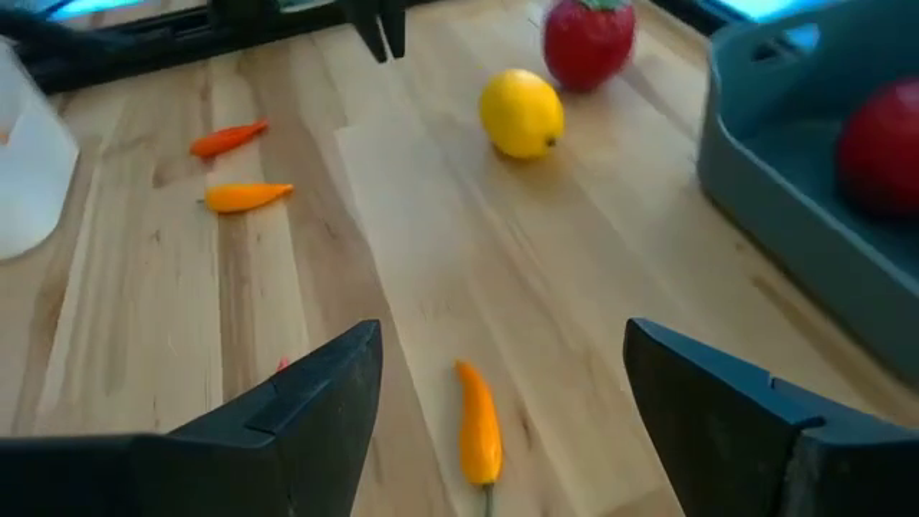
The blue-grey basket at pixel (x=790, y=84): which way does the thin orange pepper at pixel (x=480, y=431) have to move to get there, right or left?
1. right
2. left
1
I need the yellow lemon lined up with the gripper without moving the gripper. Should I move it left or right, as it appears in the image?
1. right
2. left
2
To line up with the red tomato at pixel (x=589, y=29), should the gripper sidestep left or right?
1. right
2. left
1
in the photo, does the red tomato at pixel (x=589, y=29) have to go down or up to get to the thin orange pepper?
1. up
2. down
2
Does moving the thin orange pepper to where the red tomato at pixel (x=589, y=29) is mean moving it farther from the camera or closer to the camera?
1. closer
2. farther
2
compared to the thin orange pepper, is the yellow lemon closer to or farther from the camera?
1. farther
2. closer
1
